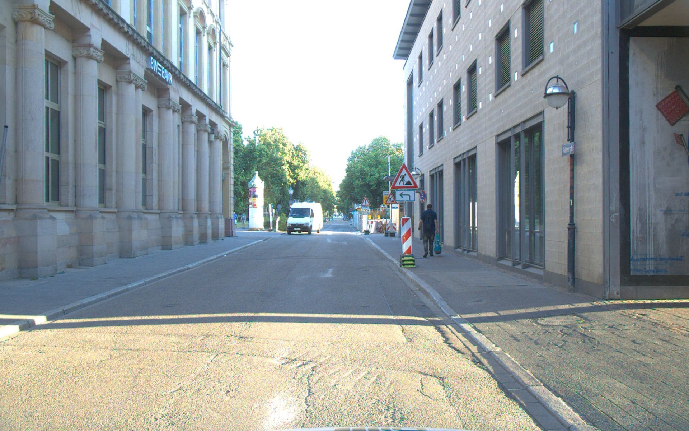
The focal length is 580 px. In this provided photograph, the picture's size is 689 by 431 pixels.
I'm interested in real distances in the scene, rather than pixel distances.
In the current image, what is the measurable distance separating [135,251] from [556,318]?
48.9 feet

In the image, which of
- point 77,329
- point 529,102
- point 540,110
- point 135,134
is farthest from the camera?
point 135,134

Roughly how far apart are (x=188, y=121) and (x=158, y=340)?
21461 millimetres

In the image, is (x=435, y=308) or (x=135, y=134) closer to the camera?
(x=435, y=308)

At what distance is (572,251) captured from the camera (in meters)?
10.5

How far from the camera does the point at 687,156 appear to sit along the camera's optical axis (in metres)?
9.37

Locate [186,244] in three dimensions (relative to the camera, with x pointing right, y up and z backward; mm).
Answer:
(-7690, -1469, -27149)

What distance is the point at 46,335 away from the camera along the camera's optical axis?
314 inches

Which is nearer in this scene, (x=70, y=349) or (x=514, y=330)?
(x=70, y=349)

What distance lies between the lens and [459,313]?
9304 millimetres

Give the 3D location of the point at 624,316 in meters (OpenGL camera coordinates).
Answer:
(3.77, -1.38, -7.96)

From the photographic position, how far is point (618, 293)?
30.5 ft

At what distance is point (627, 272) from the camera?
9318 mm

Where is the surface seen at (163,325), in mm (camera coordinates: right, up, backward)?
(-2672, -1546, -8275)

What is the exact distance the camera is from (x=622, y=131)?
9.37 metres

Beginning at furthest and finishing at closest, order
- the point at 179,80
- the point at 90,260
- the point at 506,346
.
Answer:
the point at 179,80
the point at 90,260
the point at 506,346

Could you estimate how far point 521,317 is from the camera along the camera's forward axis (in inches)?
338

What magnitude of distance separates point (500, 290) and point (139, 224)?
43.9ft

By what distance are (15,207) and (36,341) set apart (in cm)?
663

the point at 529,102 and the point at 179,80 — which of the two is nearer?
the point at 529,102

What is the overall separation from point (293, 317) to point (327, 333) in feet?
4.03

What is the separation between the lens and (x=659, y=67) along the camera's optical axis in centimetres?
936

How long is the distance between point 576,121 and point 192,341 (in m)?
7.52
